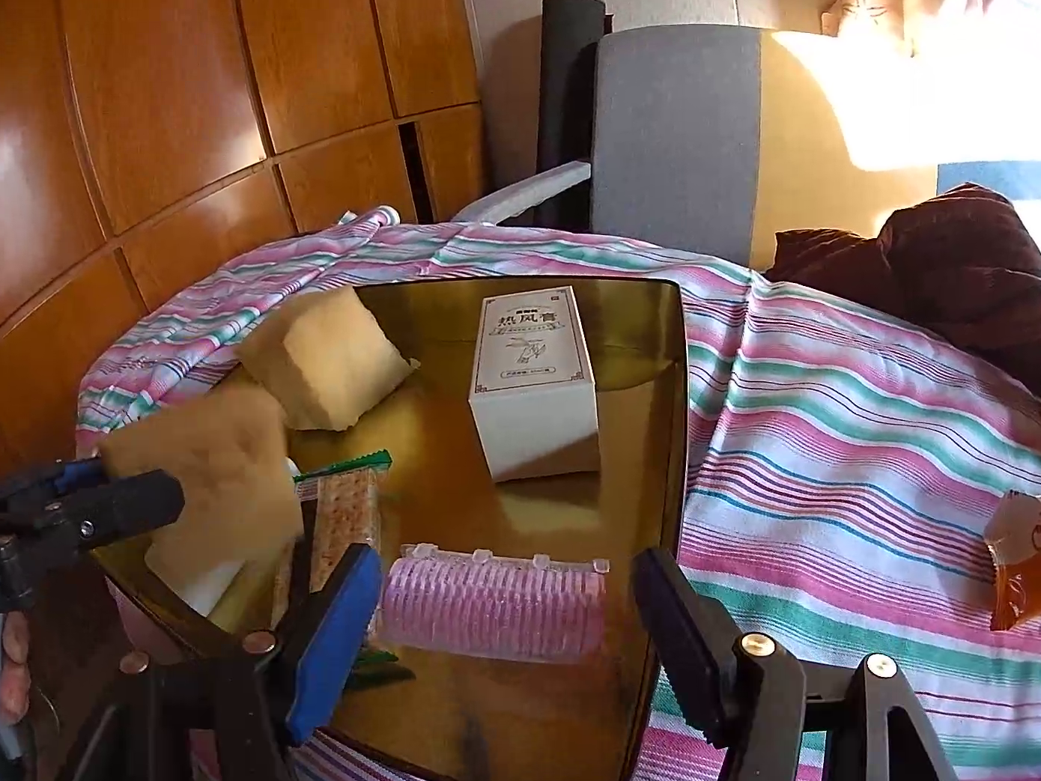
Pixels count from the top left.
The sponge near x=217, y=478 is fixed in place; which horizontal direction should the white box near x=535, y=381 be shifted to reach it? Left
The cracker packet near x=344, y=523 remains still. In the picture, must the grey chair near x=674, y=134 travel down or up to get to it? Down
Seen from the wrist camera, is moving the pink hair roller near x=490, y=606 toward the sponge near x=217, y=478 a move to the right or to the left? Left
Which way, closer to the camera or farther from it, must the grey chair near x=674, y=134 be carried to arrive at the cracker packet near x=344, y=523? Closer
The white box near x=535, y=381 is fixed in place; which horizontal direction should the cracker packet near x=344, y=523 be shifted to reach it? Right
To put the grey chair near x=674, y=134 where the sponge near x=217, y=478 is, should it go right or left in the photo? Left
quick depth q: does the cracker packet near x=344, y=523 need to go farther from the cam or closer to the cam to get to the pink hair roller near x=490, y=606? Closer
